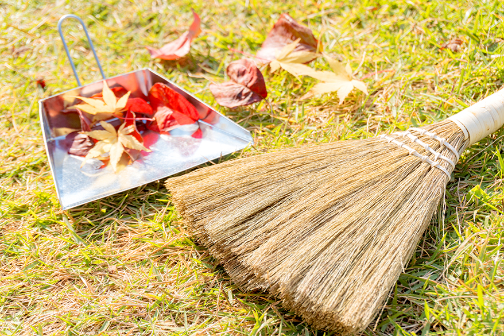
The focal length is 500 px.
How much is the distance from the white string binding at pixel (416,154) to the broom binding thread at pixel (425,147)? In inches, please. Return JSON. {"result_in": 0.4}
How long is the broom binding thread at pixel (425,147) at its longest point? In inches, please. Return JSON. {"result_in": 2.6}
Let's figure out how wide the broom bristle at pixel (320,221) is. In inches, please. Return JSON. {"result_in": 7.4}
